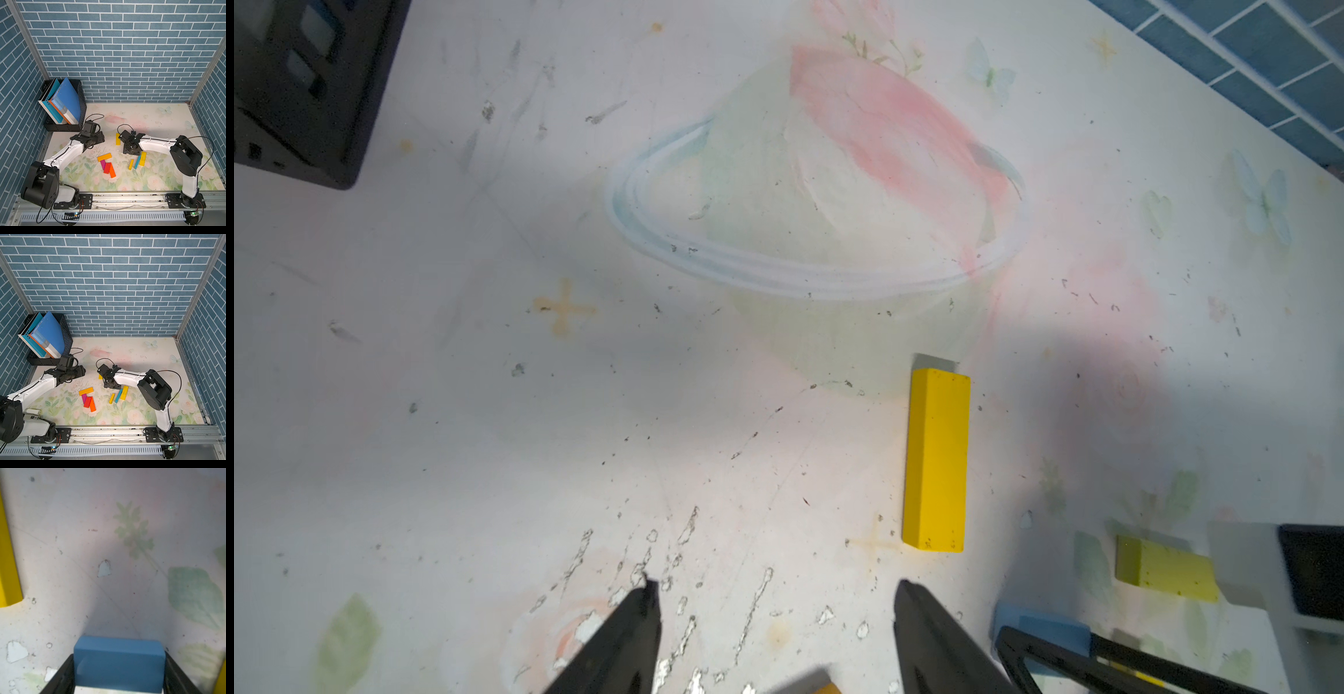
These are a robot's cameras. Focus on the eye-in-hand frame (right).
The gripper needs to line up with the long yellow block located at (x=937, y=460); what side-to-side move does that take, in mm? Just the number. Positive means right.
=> 85
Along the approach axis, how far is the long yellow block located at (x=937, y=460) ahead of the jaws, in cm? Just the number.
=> 10.2
